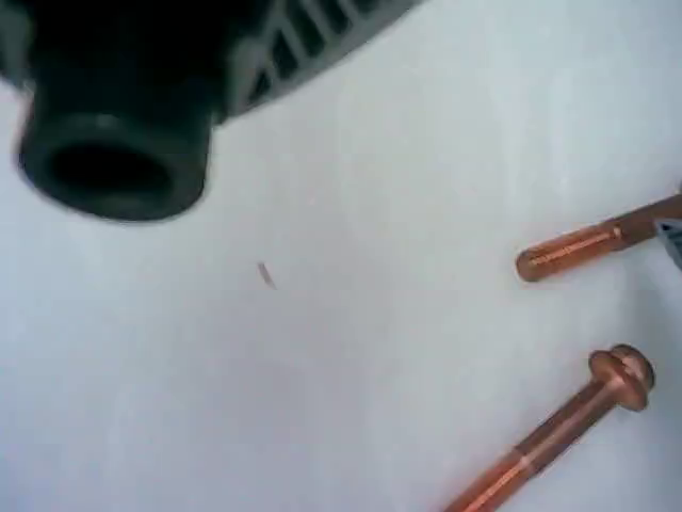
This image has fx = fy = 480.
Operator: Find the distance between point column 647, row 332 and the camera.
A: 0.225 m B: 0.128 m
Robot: A
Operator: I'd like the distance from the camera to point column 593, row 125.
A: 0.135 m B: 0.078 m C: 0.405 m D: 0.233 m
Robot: D
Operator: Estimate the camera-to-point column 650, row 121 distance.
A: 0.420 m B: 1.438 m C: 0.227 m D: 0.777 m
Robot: C
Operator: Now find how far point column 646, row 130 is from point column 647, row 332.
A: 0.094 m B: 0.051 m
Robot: A
